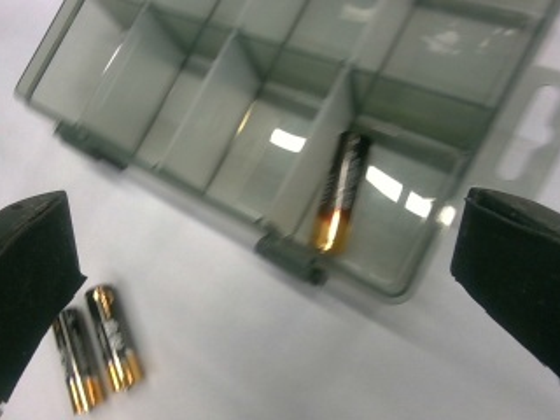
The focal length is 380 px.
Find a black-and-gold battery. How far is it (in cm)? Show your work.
Location: (111, 328)
Edge pixels: (97, 288), (129, 386)
Apparent size = sqrt((129 - 97)^2 + (386 - 288)^2) = 103 px
Physical size ≈ 4.7 cm
Depth = focal length * physical size / apparent size = 380 * 4.7 / 103 = 17.3 cm
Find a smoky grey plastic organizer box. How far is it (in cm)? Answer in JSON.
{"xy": [209, 91], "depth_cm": 15.2}
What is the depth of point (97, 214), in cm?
20.7
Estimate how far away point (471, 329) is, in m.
0.137
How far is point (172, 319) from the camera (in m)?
0.179
